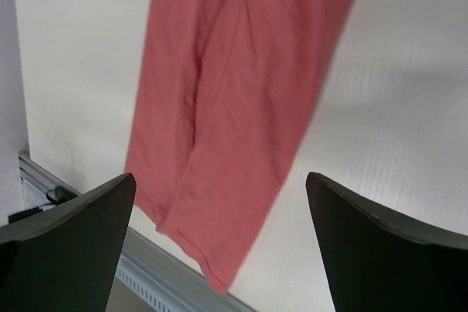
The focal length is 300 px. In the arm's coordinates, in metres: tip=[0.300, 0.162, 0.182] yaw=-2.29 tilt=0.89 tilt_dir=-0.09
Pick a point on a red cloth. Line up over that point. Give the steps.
Red cloth: at (244, 29)
Spot straight below the gripper: (336, 126)
Gap right in the image ≈ -0.096 m
Gap up in the image ≈ 0.098 m
Image right, in the arm's axes = (cos(yaw), sin(yaw)) = (cos(-2.29), sin(-2.29)) = (-0.659, -0.752)
Image up, in the arm's axes = (-sin(yaw), cos(yaw)) = (0.752, -0.659)
Move = gap right × image right + gap up × image up = -0.096 × (-0.659, -0.752) + 0.098 × (0.752, -0.659) = (0.137, 0.008) m
Goal = tip + move = (0.300, 0.162) + (0.137, 0.008) = (0.437, 0.170) m
Distance to move = √(0.137² + 0.008²) = 0.137 m
Lined up before the move (within 0.02 m)? 0.137 ≥ 0.02, so no
